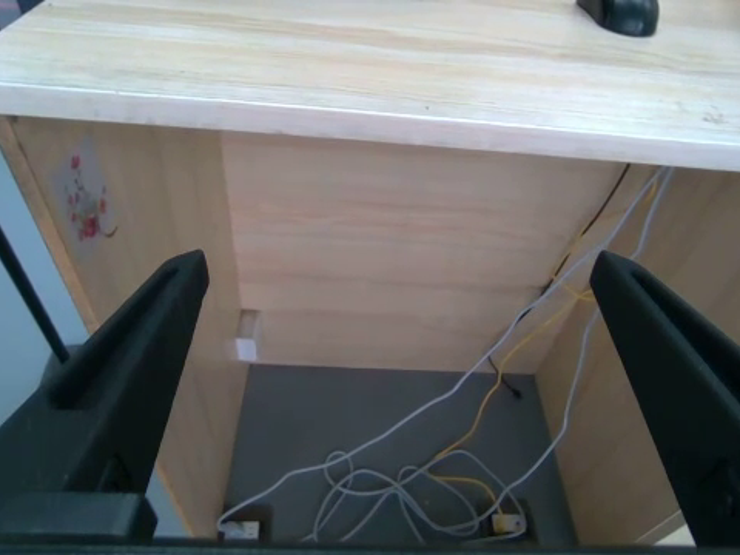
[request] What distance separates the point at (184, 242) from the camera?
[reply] approx. 64.9 centimetres
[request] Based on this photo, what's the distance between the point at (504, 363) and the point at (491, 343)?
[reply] approx. 8.6 centimetres
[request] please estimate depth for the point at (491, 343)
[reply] approx. 121.5 centimetres
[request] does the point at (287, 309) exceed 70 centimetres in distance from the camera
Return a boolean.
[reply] true
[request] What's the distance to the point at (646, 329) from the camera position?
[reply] approx. 11.3 centimetres
